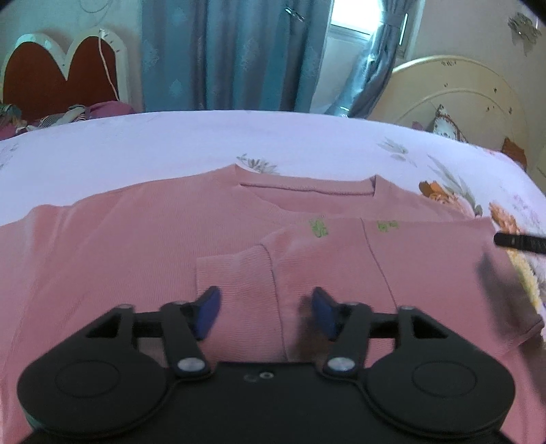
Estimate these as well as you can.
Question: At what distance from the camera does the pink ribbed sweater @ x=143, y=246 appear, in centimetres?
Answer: 18.7 centimetres.

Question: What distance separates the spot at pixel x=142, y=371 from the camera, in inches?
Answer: 2.1 inches.

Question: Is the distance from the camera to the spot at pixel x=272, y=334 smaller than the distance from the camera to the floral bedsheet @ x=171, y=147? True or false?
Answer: True.

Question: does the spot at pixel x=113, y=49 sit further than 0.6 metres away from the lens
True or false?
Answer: True.

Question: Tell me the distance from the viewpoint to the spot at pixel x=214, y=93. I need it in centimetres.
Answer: 108.5 centimetres.

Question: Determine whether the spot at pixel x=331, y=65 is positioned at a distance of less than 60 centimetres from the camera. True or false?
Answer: False.

